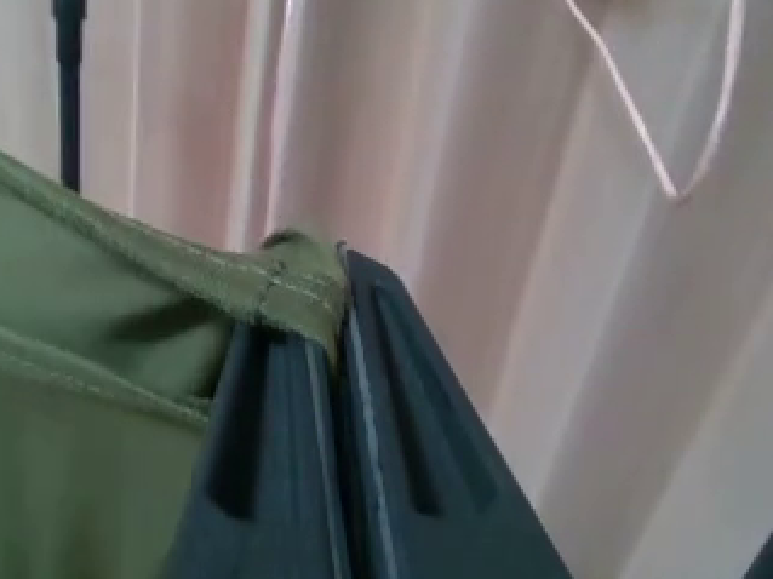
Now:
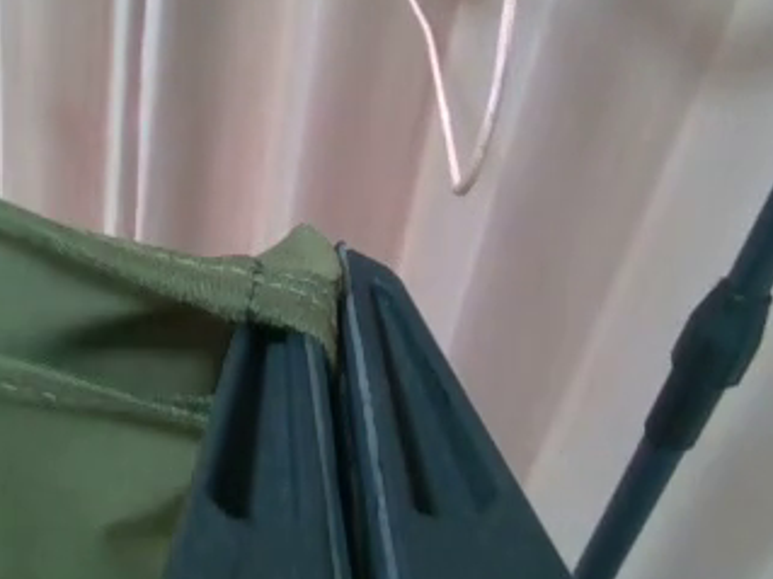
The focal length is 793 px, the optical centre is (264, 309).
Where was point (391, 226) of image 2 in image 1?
[529, 229]
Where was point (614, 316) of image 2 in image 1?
[764, 329]
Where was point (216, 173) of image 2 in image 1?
[346, 176]
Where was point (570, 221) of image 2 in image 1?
[721, 231]
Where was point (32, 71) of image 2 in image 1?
[167, 76]
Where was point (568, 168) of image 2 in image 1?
[722, 176]
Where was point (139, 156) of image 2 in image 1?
[270, 159]
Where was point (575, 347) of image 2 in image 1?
[719, 360]
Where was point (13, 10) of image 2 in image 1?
[151, 17]
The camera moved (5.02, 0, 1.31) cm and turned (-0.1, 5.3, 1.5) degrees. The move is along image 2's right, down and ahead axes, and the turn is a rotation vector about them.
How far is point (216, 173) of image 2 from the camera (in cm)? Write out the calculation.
In image 1: (346, 176)
Lens distortion: small
With the camera's turn undone = (346, 176) rotated by (0.1, -5.3, -1.5) degrees = (269, 174)
Disparity in x = 269 − 216 = 53 px
Pixels from centre = 269 − 264 = 5 px
Depth = (focal length × move right − pixels from centre × move ahead) / disparity = (793 × 5.02 − 5 × 1.31) / 53 = (3980.86 − 6.55) / 53 = 3974.31 / 53 = 75.0 cm
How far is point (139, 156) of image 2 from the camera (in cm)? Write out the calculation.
In image 1: (270, 159)
Lens distortion: small
With the camera's turn undone = (270, 159) rotated by (0.1, -5.3, -1.5) degrees = (193, 158)
Disparity in x = 193 − 139 = 54 px
Pixels from centre = 193 − 264 = -71 px
Depth = (focal length × move right − pixels from centre × move ahead) / disparity = (793 × 5.02 − (-71) × 1.31) / 54 = (3980.86 − (-93.01)) / 54 = 4073.87 / 54 = 75.4 cm
